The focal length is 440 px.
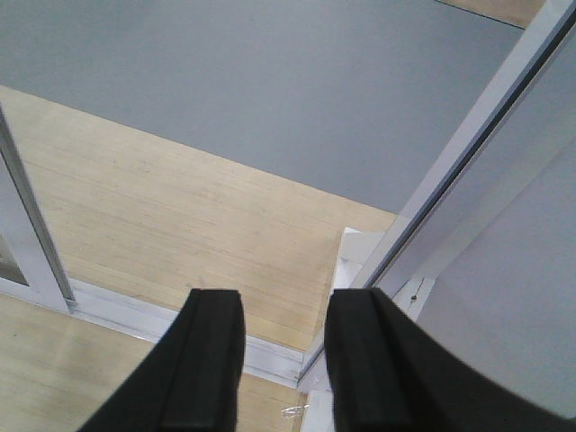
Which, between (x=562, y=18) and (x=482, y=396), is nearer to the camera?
(x=482, y=396)

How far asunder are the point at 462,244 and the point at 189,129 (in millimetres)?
1102

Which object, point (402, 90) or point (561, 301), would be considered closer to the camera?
point (561, 301)

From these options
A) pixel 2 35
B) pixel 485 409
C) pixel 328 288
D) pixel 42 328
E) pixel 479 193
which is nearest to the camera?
pixel 485 409

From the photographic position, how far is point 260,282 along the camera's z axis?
1132 mm

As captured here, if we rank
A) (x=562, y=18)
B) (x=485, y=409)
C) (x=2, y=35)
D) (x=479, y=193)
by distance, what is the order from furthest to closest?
(x=2, y=35) → (x=479, y=193) → (x=562, y=18) → (x=485, y=409)

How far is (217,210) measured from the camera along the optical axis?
1.238m

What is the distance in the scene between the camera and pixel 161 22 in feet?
5.764

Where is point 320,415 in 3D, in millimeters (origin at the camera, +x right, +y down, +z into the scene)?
(63, 446, 943)

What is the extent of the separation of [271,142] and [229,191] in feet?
0.896

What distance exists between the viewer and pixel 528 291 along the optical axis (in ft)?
1.351

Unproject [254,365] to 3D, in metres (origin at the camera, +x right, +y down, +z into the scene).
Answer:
(-0.080, 0.365, 0.999)

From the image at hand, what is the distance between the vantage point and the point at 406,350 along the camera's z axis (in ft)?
0.302

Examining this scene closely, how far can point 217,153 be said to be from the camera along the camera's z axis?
4.578 feet

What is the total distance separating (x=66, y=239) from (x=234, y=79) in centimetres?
82.8

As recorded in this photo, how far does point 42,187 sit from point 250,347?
67.9cm

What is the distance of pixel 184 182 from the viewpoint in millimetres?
1274

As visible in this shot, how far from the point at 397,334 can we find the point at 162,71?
1.631m

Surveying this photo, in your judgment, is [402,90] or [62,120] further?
[402,90]

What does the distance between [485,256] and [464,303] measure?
0.215 feet

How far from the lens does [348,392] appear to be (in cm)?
9.3

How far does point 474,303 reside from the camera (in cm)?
49.1

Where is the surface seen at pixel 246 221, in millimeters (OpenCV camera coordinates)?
(-122, 57, 1233)
